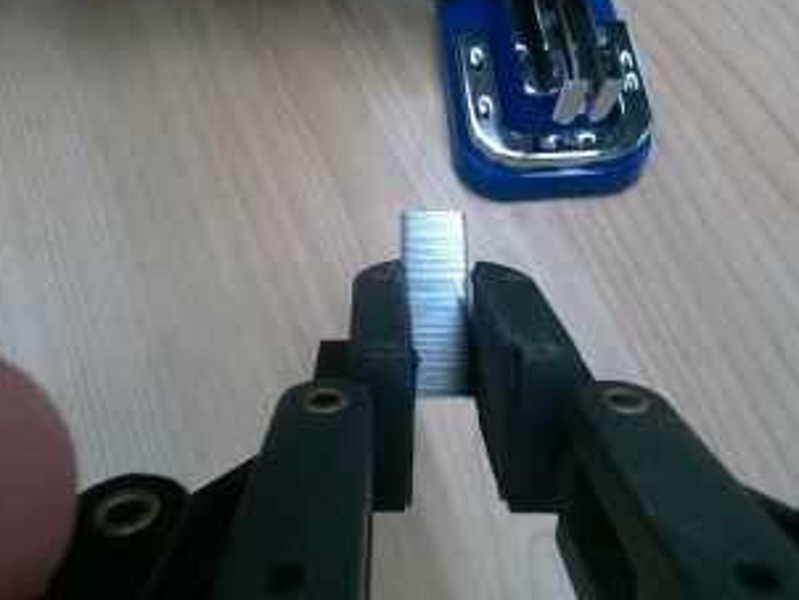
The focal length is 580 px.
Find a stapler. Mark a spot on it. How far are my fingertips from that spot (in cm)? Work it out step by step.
Where the fingertips would meet: at (438, 326), depth ≈ 11.2 cm
Stapler: at (541, 62), depth ≈ 15.6 cm
Forward = object depth - fingertip depth = 15.6 - 11.2 = 4.4 cm
Right of the fingertips ≈ 3.2 cm
Down from the fingertips ≈ -6.9 cm
Distance = sqrt(forward^2 + right^2 + down^2) = sqrt(4.4^2 + 3.2^2 + (-6.9)^2) = 8.8 cm
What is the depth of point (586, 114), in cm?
15.6
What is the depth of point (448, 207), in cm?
17.0
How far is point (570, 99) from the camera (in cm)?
14.4
